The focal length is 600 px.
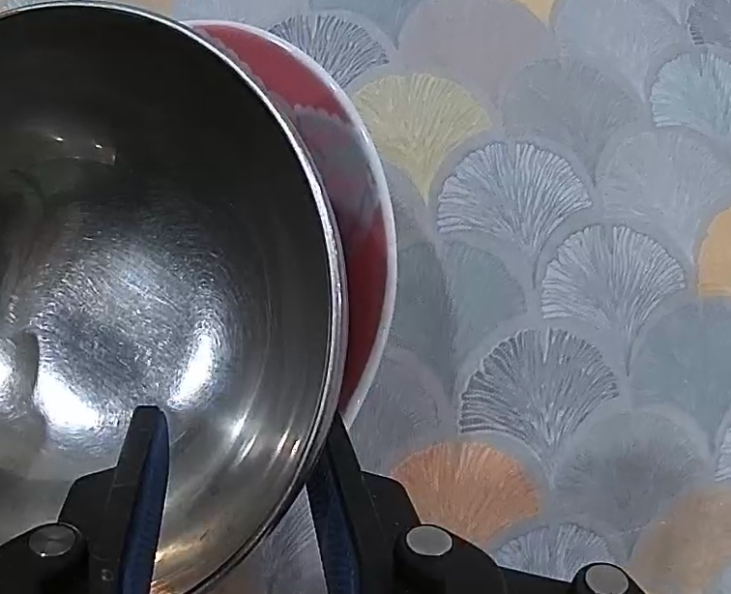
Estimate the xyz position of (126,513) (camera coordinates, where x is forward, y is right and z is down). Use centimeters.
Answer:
(8.1, -3.5, 3.4)

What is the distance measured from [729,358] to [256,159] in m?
0.184

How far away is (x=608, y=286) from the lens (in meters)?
0.197

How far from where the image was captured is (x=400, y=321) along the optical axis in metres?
0.199

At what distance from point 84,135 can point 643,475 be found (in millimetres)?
201

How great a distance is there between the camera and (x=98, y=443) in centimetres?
13.4

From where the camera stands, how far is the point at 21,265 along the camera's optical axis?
0.429 ft

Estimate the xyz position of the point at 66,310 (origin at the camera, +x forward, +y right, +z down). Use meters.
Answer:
(0.139, -0.077, 0.004)

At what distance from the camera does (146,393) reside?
0.138 m

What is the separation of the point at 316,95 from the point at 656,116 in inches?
6.01

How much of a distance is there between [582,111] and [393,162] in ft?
0.255

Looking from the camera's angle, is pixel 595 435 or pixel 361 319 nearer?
pixel 361 319

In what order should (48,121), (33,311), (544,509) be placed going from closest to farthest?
(48,121) → (33,311) → (544,509)

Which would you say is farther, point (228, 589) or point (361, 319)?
point (228, 589)

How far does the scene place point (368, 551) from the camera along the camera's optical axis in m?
0.081

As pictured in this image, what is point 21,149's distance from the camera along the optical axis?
11.7 cm

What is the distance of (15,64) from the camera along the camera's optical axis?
102mm

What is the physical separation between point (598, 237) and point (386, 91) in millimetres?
94

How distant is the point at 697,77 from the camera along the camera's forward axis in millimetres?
208

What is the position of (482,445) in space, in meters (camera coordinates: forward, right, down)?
(0.190, 0.040, 0.049)

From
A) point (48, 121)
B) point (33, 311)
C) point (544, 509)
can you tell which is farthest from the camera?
point (544, 509)

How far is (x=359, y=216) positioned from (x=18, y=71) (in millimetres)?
80
